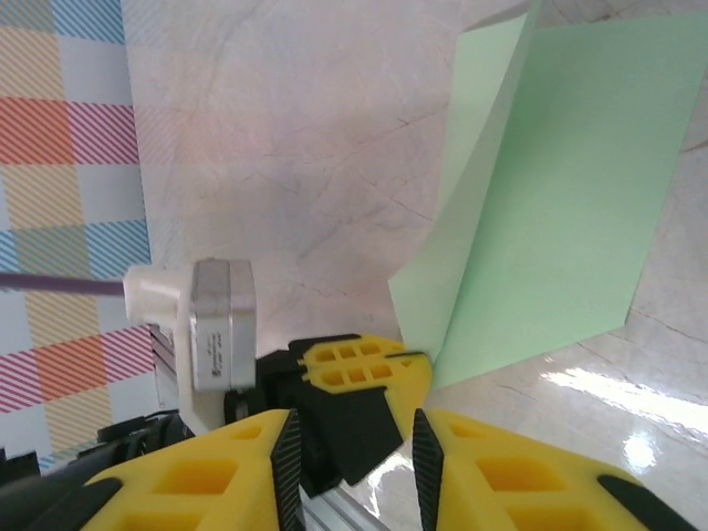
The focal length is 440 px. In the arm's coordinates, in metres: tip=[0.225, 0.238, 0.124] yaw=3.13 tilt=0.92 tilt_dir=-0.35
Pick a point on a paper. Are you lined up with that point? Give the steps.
Paper: at (553, 210)
Going straight down, the gripper lands at: (592, 320)
Error right in the image ~ -0.017 m
Error up in the image ~ 0.041 m
Image right, in the arm's axes = (cos(yaw), sin(yaw)) = (cos(3.13), sin(3.13)) = (-1.000, 0.012)
Image up, in the arm's axes = (-sin(yaw), cos(yaw)) = (-0.012, -1.000)
Move = error right * image right + error up * image up = -0.017 * (-1.000, 0.012) + 0.041 * (-0.012, -1.000) = (0.017, -0.041) m
Target = tip + move = (0.225, 0.238) + (0.017, -0.041) = (0.242, 0.197) m
Length of the move = sqrt(0.017**2 + (-0.041)**2) = 0.044 m
Lined up (within 0.02 m)? 0.044 >= 0.02, so no
